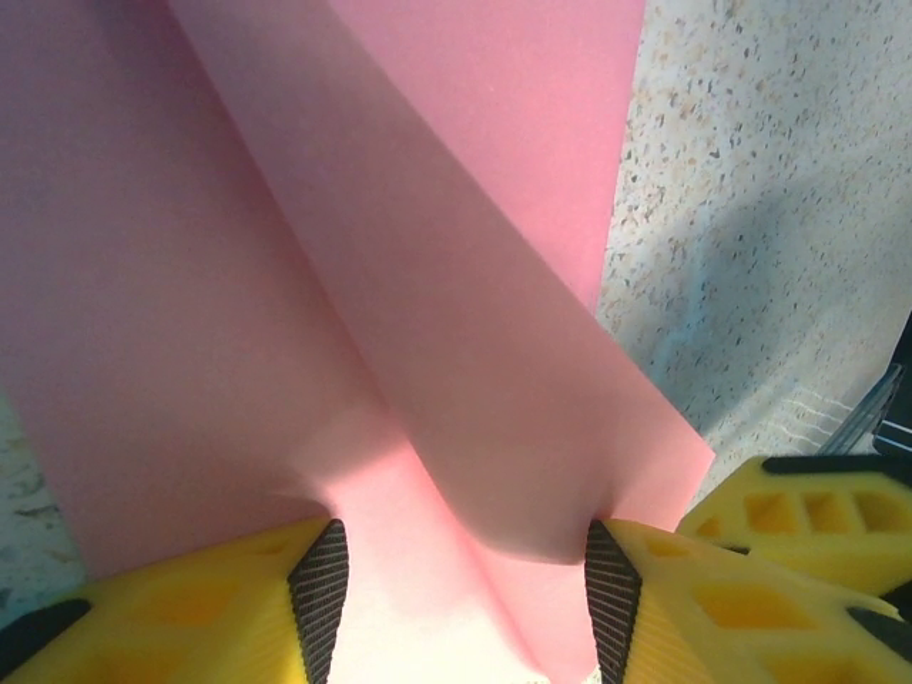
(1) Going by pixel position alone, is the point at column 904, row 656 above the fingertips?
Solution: no
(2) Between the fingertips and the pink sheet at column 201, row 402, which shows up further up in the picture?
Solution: the pink sheet at column 201, row 402
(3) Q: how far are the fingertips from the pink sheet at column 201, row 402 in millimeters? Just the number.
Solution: 49
